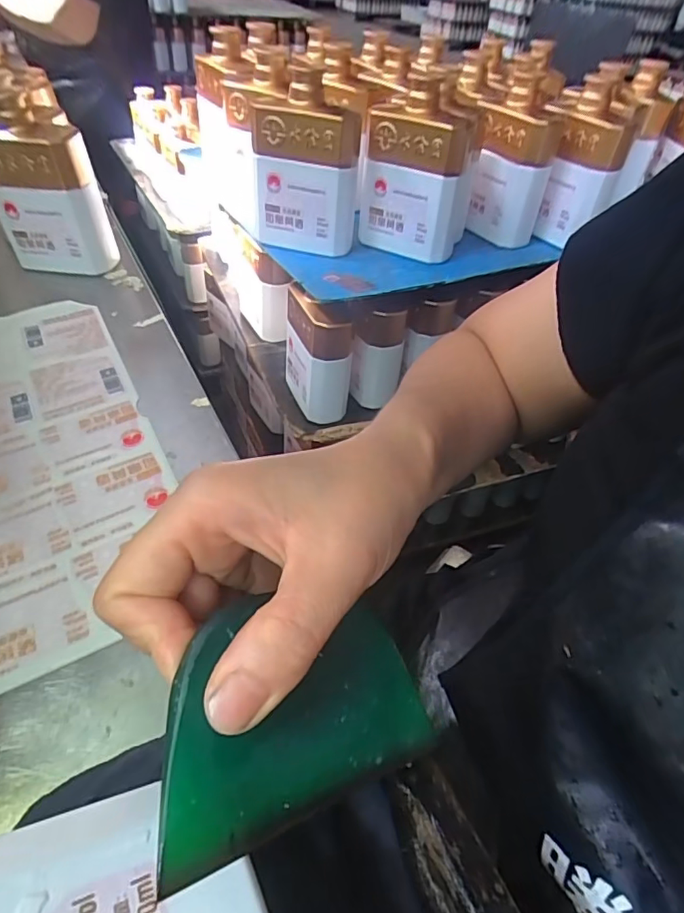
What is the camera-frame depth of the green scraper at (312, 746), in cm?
15.4
